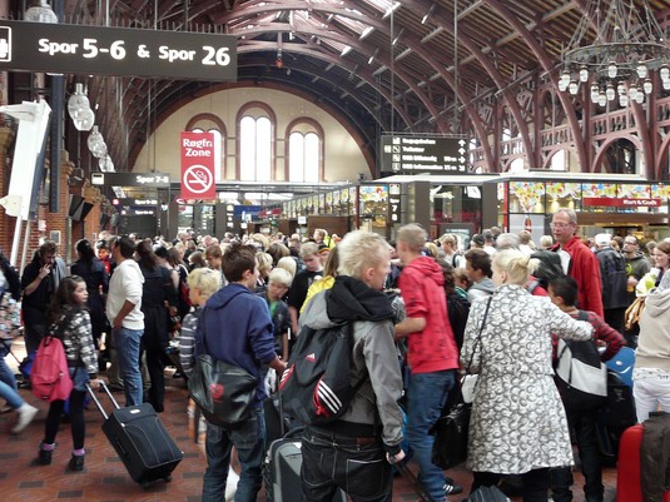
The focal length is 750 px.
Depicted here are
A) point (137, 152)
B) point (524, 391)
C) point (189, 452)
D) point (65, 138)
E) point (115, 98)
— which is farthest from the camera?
point (137, 152)

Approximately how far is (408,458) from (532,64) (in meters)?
25.8

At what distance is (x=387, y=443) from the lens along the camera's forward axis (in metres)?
2.64

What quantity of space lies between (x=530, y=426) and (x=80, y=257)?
470 centimetres

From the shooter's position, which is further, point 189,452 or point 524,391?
point 189,452

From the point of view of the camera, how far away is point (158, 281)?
6.36 metres

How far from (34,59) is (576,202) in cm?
1225

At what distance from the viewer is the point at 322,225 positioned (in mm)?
19752

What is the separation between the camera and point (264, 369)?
3562mm

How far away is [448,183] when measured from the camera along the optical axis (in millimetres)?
16824

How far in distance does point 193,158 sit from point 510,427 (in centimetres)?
946

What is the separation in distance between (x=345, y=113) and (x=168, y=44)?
1556 inches

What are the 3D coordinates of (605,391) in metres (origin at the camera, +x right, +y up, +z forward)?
(1.44, -0.74, 3.94)

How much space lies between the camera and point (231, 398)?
343 cm

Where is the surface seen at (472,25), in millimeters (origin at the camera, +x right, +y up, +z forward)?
(5288, 8652, 28260)

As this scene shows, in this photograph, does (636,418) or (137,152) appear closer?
(636,418)

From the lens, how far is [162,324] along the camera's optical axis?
21.1ft

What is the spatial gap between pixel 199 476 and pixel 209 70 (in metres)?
3.33

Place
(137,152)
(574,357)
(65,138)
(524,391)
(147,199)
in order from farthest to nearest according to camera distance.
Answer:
(137,152), (147,199), (65,138), (574,357), (524,391)

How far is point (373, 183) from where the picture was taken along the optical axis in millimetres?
18682

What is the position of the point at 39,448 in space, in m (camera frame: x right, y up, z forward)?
(-2.01, -1.35, 5.23)

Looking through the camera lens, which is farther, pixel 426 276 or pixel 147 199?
pixel 147 199

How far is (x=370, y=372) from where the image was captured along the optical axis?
2.63 m
